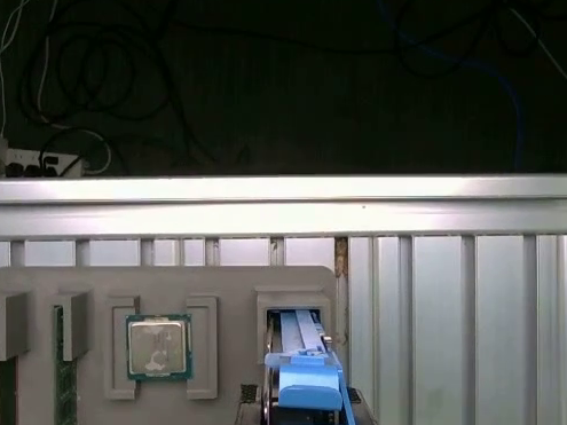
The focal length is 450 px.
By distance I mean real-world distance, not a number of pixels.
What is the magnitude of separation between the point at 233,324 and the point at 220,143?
896 mm

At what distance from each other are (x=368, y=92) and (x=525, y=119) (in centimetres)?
40.9

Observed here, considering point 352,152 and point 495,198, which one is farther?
point 352,152

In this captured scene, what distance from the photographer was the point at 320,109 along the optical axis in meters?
1.136

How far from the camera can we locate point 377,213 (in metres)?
0.285

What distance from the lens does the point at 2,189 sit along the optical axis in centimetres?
27.5

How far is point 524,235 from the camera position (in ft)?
0.944

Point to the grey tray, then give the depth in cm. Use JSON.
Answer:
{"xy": [220, 286], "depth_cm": 27.1}

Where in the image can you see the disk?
[302,345]

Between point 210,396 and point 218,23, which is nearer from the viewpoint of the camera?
point 210,396

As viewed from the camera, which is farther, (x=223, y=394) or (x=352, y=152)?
(x=352, y=152)

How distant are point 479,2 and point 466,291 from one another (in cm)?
111.2

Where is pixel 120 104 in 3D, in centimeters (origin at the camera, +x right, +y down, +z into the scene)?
(-40.2, -26.6, 112.2)

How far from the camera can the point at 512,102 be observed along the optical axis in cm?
115.9

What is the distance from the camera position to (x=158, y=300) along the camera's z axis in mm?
266

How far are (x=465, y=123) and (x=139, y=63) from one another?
2.723 ft

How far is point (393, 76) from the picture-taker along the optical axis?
1.146m

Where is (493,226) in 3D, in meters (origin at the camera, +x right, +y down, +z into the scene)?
(0.133, 0.009, 0.287)

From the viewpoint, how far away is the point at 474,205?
0.287 m

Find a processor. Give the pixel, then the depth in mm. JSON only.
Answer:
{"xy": [159, 347], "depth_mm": 256}
